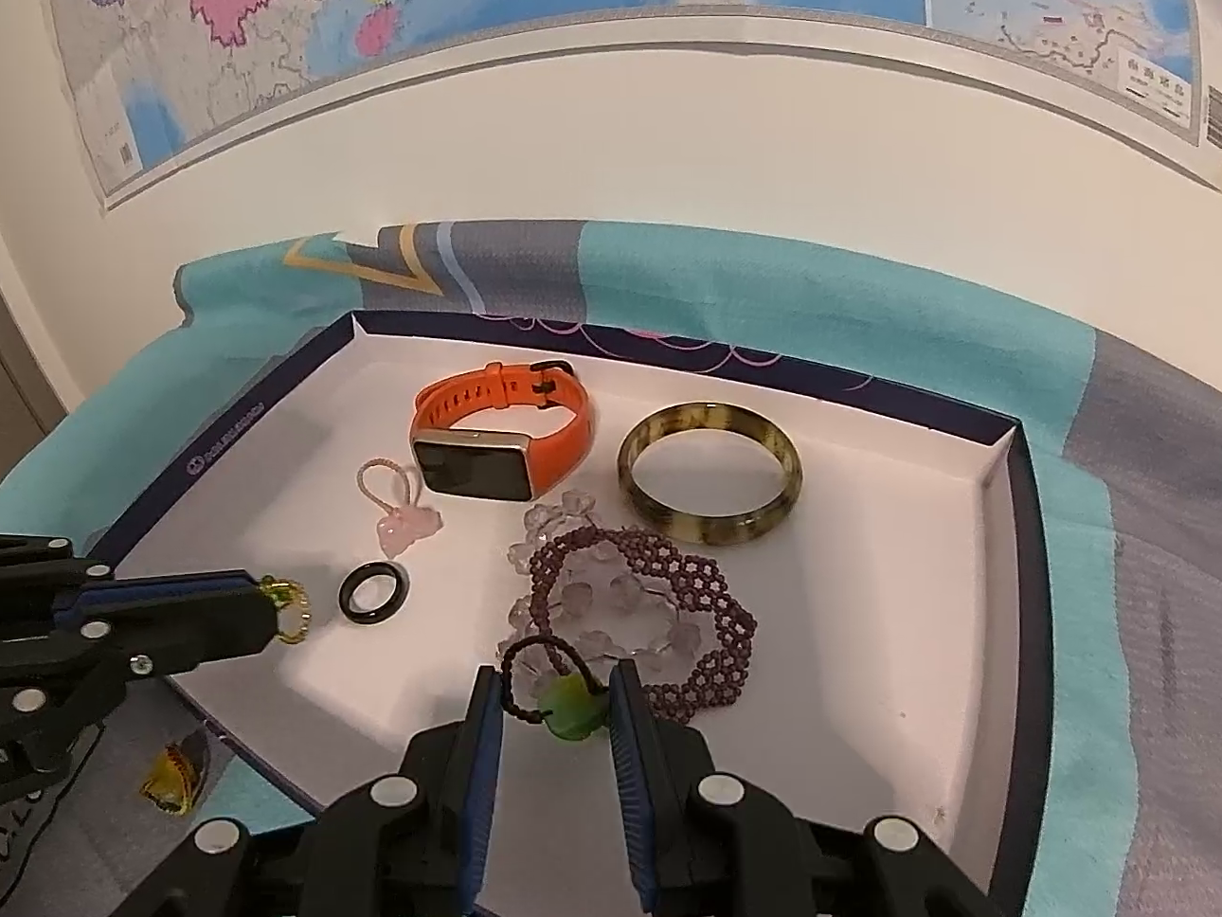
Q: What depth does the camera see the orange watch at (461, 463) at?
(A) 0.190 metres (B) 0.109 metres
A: (A) 0.190 metres
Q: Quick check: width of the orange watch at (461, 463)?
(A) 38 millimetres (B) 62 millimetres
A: (B) 62 millimetres
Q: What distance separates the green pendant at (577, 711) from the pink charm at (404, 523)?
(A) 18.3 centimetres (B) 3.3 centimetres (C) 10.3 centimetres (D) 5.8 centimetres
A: (C) 10.3 centimetres
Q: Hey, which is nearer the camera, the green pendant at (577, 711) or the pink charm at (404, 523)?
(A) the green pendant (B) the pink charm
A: (A) the green pendant
